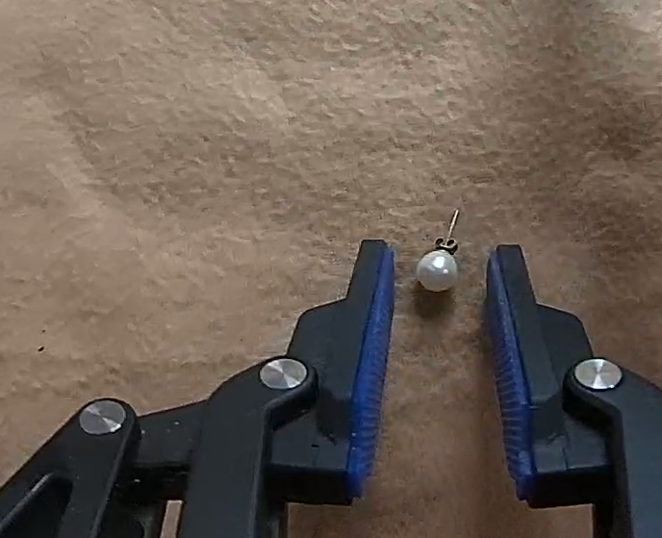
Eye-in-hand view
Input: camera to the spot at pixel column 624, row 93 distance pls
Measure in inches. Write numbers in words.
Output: Five inches.
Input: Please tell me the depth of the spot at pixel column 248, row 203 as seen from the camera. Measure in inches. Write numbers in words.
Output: Five inches.
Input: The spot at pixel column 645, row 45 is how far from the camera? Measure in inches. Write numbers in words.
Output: Five inches.
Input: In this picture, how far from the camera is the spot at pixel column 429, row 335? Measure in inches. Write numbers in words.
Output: Five inches.
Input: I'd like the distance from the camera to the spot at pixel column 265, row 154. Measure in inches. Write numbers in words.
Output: Five inches.
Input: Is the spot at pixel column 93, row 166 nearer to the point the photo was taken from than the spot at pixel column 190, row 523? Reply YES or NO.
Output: NO.
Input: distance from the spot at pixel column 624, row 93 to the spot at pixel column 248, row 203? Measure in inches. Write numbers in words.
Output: Four inches.
